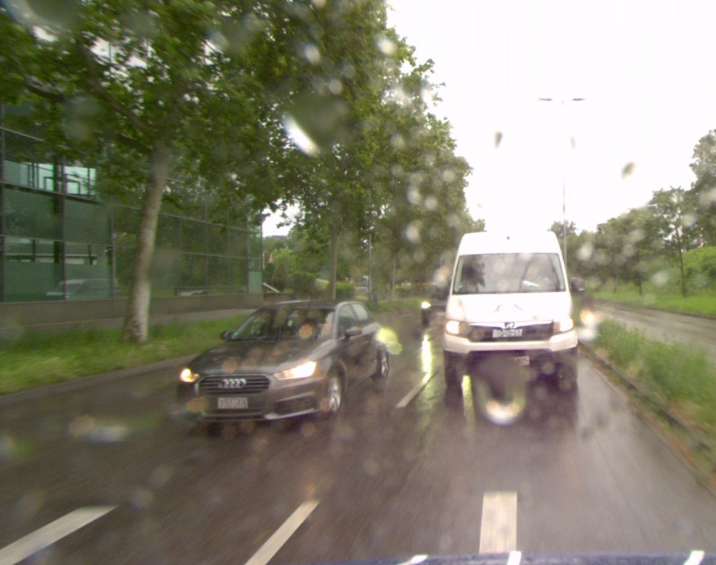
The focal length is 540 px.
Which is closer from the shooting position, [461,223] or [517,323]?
[517,323]

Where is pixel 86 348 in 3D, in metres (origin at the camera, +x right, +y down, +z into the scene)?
(-6.23, 1.64, 15.99)

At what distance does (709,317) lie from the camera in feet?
73.2

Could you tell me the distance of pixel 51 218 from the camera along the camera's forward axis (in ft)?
124

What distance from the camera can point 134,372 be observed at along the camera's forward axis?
41.7ft

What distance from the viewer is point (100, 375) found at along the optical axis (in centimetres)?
1201

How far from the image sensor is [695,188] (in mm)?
41010

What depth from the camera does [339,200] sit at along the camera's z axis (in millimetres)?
27954

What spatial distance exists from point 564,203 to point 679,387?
19.8 m

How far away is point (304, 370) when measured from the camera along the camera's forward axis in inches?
256

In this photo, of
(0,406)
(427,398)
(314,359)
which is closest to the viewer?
(314,359)

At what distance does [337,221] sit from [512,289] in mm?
21771

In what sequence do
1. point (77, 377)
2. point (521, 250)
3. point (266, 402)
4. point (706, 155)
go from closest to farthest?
point (266, 402) → point (521, 250) → point (77, 377) → point (706, 155)

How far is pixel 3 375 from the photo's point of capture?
36.4ft

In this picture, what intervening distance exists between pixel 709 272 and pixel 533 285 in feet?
164

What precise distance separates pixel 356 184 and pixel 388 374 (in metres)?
16.8

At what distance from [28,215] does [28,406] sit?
31172mm

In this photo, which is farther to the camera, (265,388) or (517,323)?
(517,323)

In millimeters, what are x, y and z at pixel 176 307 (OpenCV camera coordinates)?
(-9025, 1361, 33690)

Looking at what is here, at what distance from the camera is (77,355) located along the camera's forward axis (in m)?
13.3

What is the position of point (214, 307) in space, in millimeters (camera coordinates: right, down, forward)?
(-7953, 1568, 37349)

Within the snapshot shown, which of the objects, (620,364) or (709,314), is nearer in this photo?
(620,364)

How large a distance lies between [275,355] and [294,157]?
24.3m
